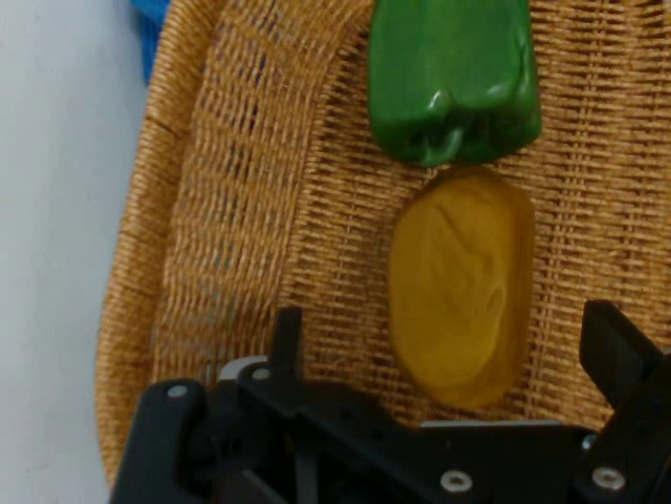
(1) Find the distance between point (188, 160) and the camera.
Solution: Roughly 10.5 inches.
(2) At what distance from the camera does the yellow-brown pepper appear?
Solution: Depth: 8.6 inches.
